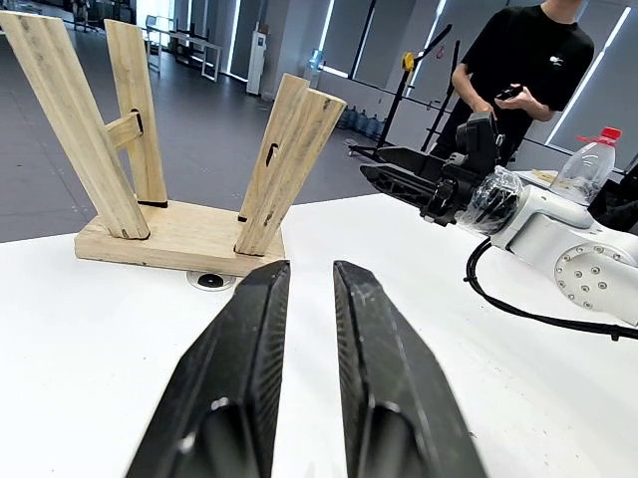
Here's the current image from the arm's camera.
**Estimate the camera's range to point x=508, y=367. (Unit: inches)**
15.7

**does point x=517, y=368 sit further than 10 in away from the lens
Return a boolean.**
true

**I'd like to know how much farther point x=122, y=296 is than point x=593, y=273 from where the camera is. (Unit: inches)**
3.5

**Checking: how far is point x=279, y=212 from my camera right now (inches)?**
13.6

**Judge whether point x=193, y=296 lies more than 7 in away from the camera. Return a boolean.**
true

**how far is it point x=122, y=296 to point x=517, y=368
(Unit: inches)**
19.3

